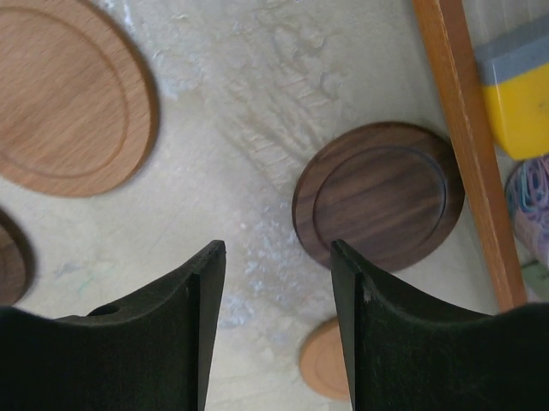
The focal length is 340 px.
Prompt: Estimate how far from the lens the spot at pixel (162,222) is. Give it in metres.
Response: Around 0.179 metres.

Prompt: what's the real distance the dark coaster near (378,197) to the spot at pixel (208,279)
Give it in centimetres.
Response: Around 10.0 centimetres.

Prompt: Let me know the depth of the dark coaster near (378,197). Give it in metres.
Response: Around 0.172 metres.

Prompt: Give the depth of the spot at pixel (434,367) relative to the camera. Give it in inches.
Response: Around 2.2 inches.

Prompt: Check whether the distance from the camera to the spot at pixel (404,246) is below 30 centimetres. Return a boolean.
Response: True

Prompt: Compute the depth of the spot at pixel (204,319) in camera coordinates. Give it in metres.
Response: Around 0.106 metres.

